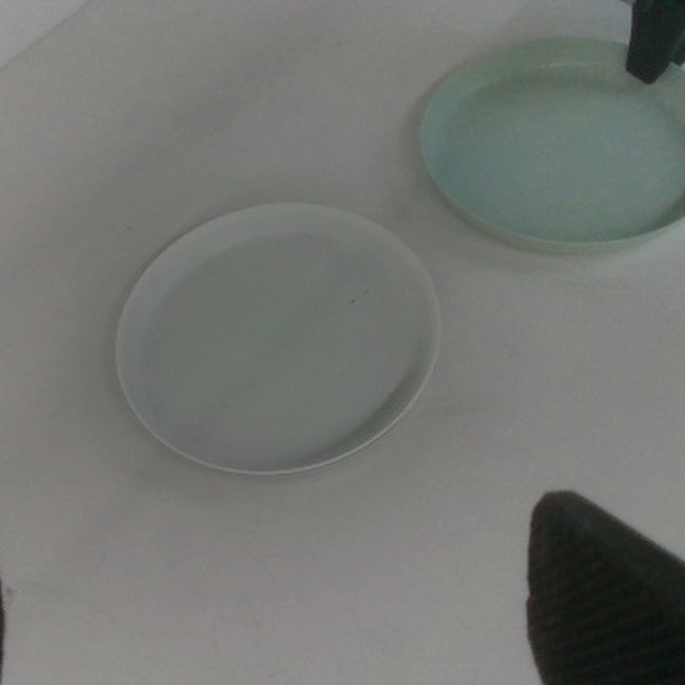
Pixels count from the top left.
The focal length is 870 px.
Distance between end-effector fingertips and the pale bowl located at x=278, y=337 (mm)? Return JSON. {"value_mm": 411}
